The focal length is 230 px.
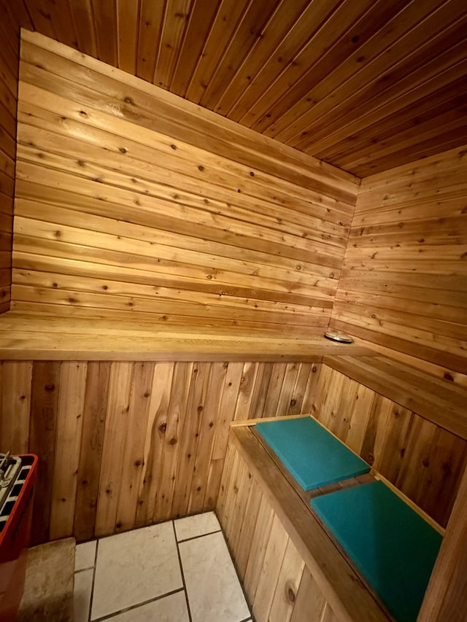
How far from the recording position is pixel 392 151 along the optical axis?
1741 mm

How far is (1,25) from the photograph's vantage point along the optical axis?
1.01 metres

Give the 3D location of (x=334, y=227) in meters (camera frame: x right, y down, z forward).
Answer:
(0.96, -0.79, 2.17)

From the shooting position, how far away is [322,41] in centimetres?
106

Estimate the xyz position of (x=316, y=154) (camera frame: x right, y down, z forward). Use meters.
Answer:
(0.70, -1.32, 1.92)

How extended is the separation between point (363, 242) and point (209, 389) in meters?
1.90

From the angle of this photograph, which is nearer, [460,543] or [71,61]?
[460,543]

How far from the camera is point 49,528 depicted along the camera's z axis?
1.25 meters

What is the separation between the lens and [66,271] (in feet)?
4.68

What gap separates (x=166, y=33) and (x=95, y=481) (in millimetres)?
2366

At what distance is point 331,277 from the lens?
2258mm

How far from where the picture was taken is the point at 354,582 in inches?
30.2

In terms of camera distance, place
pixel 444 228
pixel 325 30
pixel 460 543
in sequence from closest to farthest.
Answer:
pixel 460 543, pixel 325 30, pixel 444 228

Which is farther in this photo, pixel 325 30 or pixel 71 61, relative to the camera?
pixel 71 61

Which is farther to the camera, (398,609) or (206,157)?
(206,157)

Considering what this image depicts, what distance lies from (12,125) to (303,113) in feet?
5.52

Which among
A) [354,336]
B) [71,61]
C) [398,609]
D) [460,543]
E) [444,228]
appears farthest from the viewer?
[354,336]

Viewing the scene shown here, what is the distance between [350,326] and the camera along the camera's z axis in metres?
2.16

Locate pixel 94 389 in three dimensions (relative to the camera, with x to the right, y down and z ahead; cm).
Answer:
(-70, 39, 115)

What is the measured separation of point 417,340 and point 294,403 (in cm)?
102

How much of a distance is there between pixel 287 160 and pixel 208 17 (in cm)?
101

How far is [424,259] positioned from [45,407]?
2531mm

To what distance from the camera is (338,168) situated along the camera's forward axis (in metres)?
2.09
